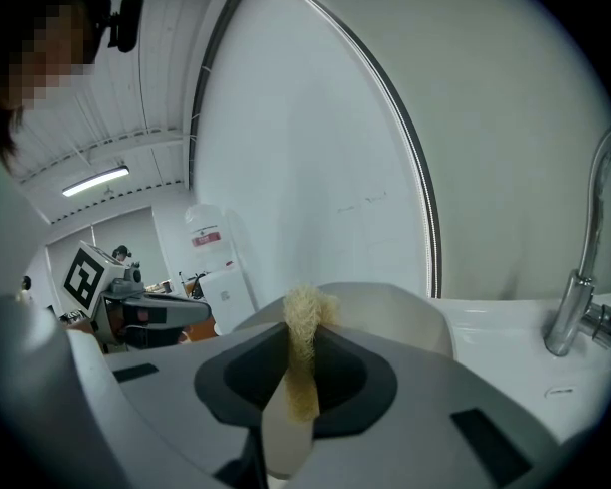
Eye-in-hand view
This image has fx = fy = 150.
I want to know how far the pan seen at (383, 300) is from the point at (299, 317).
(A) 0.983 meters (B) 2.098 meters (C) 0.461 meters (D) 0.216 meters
D
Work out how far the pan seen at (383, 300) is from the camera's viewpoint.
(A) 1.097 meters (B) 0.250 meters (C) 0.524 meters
B
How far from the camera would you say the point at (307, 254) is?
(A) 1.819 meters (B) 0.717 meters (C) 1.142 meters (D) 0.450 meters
D
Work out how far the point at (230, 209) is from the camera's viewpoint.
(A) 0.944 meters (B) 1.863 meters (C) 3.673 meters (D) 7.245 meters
A
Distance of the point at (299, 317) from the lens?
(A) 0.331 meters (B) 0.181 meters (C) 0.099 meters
C
